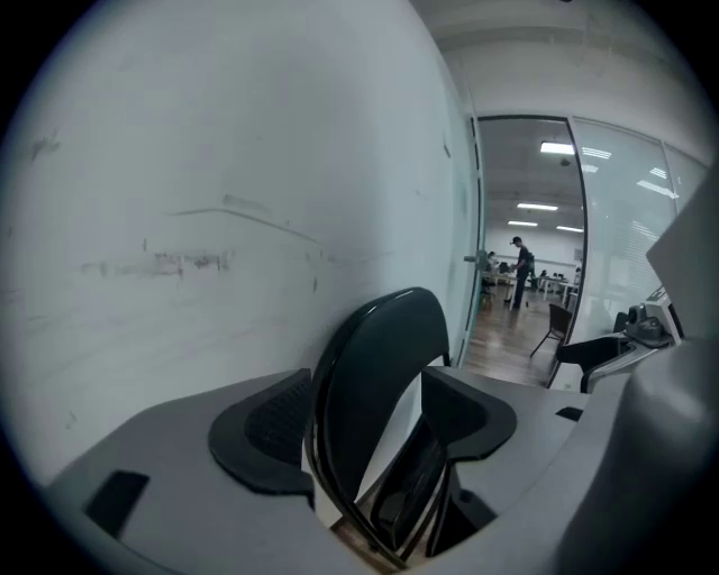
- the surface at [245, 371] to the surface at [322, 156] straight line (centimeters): 20.6
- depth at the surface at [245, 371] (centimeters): 11.2
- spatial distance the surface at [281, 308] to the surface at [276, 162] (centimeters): 12.1
